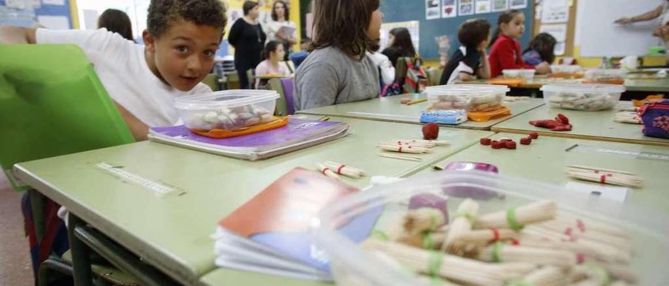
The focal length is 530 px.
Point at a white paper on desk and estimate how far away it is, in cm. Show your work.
Pixel: (600, 190)
Endpoints: (564, 185), (626, 194)
Size in the image = √((626 − 564)² + (194 − 185)²) = 63 px
Physical size ≈ 7.5 cm
Depth = focal length × physical size / size in the image = 530 × 7.5 / 63 = 63.1 cm
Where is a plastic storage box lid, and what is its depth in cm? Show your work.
Pixel: (225, 99)
Endpoints: (174, 103), (278, 93)
Size in the image = √((278 − 174)² + (103 − 93)²) = 104 px
Physical size ≈ 19.0 cm
Depth = focal length × physical size / size in the image = 530 × 19.0 / 104 = 96.8 cm
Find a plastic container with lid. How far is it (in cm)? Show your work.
Pixel: (226, 109)
Endpoints: (179, 112), (274, 105)
Size in the image = √((274 − 179)² + (112 − 105)²) = 95 px
Physical size ≈ 16.9 cm
Depth = focal length × physical size / size in the image = 530 × 16.9 / 95 = 94.3 cm
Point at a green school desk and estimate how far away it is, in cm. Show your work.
Pixel: (411, 112)
Endpoints: (297, 112), (542, 104)
Size in the image = √((542 − 297)² + (112 − 104)²) = 245 px
Physical size ≈ 60.5 cm
Depth = focal length × physical size / size in the image = 530 × 60.5 / 245 = 130.9 cm
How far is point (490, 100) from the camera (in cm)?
114.2
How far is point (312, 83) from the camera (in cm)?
145.1
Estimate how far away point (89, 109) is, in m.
0.914
